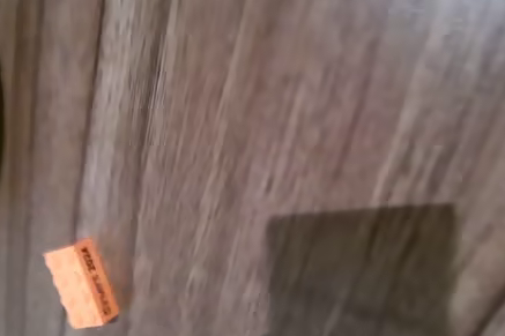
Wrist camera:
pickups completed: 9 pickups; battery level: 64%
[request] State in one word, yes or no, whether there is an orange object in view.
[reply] Yes
[request] Jaw opening for the block seen at (81, 283)? Tell me briefly.
[reply] Approximately 0.8 inches.
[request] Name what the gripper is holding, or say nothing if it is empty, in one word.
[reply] Nothing
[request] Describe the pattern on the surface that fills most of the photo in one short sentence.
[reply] It has a streaky, wood-like grain in greyish brown.
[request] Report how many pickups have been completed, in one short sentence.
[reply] 9 pickups have been completed.
[request] depth of the block seen at (81, 283)
Tell me briefly.
[reply] Depth: 6.5 inches.
[request] How long is the block seen at (81, 283)? Tell me briefly.
[reply] Around 1.4 inches long.
